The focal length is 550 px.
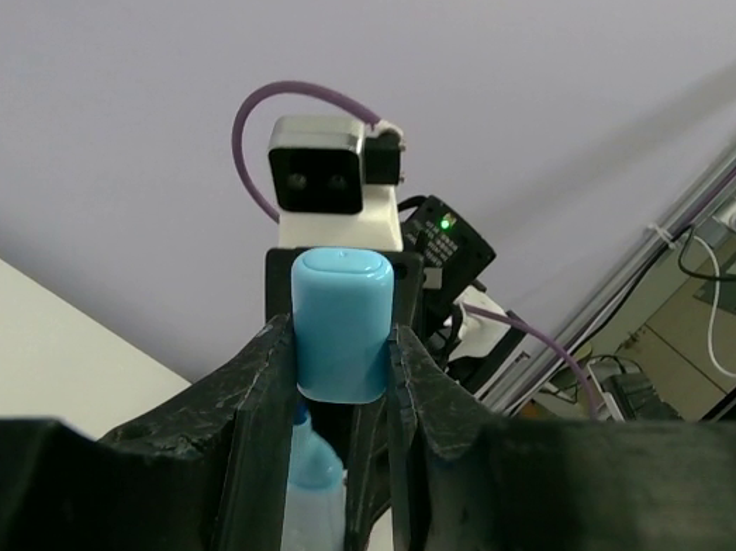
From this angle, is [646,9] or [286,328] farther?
[646,9]

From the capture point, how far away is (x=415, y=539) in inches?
2.42

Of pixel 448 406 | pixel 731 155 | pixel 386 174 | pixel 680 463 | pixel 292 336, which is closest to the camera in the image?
pixel 680 463

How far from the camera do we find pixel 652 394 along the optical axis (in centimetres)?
87.0

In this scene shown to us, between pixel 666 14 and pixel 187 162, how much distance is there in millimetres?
602

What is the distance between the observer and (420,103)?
674 millimetres

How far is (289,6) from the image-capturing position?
649 mm

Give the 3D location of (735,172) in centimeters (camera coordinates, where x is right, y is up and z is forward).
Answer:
(44.6, 12.6, 66.7)

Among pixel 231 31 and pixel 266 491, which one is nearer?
pixel 266 491

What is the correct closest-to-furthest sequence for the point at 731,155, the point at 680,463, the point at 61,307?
1. the point at 680,463
2. the point at 731,155
3. the point at 61,307

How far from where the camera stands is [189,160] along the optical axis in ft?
2.341

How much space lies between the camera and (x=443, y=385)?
9.8 centimetres

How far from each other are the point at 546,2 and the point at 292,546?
25.70 inches

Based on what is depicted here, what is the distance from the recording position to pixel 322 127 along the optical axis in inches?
9.56

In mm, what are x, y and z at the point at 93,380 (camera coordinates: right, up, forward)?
(-325, -124, 649)

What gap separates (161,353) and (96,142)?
302mm

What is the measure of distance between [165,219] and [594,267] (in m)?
0.576

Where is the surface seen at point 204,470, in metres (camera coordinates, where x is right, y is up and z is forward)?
(-0.018, -0.022, 0.061)

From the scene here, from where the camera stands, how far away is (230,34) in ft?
2.185

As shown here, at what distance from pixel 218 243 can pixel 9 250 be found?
0.962 ft

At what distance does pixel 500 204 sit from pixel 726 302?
0.277 meters

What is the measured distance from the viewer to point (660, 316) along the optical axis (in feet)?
12.124

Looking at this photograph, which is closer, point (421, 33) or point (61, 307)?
point (421, 33)
